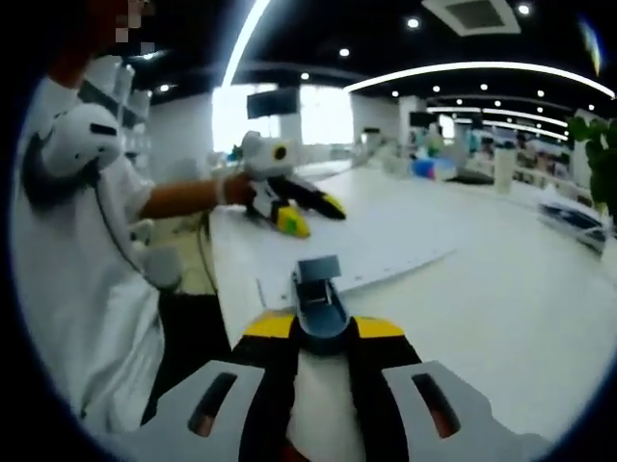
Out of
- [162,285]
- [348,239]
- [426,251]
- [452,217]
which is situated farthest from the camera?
[162,285]

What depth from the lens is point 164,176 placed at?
3.304 metres

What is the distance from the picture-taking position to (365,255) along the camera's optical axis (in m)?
0.203

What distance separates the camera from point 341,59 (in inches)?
128.68

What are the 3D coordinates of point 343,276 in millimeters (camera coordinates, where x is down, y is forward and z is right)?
(46, 173, 20)

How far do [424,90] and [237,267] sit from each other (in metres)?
6.412

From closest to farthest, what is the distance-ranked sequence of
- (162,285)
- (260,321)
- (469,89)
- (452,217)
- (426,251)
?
1. (260,321)
2. (426,251)
3. (452,217)
4. (162,285)
5. (469,89)

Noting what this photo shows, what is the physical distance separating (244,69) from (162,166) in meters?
2.606

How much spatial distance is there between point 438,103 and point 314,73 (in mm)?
3726

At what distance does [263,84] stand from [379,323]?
507.8 centimetres

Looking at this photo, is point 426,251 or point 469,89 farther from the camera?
point 469,89

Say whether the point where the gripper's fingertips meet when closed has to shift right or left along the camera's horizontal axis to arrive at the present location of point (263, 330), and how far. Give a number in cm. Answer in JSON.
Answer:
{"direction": "left", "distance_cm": 3.8}

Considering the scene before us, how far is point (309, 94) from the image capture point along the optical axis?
4.310 m

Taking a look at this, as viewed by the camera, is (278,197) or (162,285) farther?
(162,285)

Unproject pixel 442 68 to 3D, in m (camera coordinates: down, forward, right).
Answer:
(-3.113, 2.646, 2.429)

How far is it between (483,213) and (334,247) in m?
0.295

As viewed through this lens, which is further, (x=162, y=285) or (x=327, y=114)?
(x=327, y=114)

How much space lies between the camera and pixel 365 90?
4.847 metres

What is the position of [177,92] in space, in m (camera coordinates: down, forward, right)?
(-2.832, 2.912, -3.066)

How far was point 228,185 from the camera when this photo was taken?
350 millimetres

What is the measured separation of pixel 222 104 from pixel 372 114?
401.5 centimetres

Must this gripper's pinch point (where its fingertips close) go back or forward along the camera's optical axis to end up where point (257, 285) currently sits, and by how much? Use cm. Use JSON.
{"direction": "forward", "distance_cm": 4.0}

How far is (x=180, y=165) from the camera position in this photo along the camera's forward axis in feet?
11.247

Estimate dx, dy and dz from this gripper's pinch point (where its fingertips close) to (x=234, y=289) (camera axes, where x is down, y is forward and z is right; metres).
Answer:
(0.002, 0.034, -0.086)

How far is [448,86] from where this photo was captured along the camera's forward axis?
144.09 inches

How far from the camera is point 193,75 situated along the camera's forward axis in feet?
8.476

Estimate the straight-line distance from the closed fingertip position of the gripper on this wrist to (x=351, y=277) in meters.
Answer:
0.046
